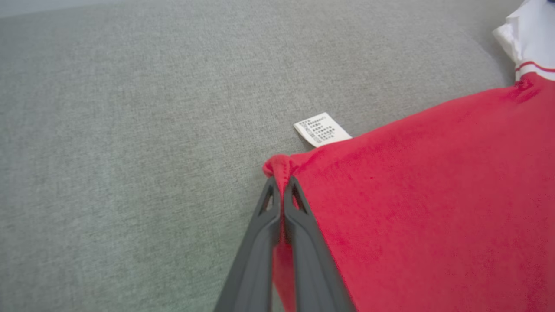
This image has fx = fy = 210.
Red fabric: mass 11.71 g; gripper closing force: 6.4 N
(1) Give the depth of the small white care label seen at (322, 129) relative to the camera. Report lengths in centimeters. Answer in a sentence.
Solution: The scene depth at the small white care label seen at (322, 129) is 13.7cm.
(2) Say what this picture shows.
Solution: A dark gripper is pinching the edge of a piece of red fabric that has a small white label, over a grey surface.
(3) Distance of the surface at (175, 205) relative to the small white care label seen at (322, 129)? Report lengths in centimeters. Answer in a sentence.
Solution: The actual distance between the small white care label seen at (322, 129) and the surface at (175, 205) is close to 9.6cm.
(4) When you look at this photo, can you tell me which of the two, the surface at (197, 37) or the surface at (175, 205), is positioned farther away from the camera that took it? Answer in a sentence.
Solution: In this photo, of the surface at (197, 37) and the surface at (175, 205), the more distant one is the surface at (197, 37).
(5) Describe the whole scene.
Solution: A piece of red fabric lies across a grey, textured surface, with dark gripper jaws pinching one of its corners. A small white tag with printed text sticks out from its edge near the jaws. At the upper right, some white material with a red stripe is partly in view.
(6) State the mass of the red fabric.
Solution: The mass of the red fabric is 11.71 g.
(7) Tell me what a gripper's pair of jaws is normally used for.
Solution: A gripper's jaws are normally used for grasping and holding objects.
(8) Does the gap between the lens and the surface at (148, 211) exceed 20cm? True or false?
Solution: False
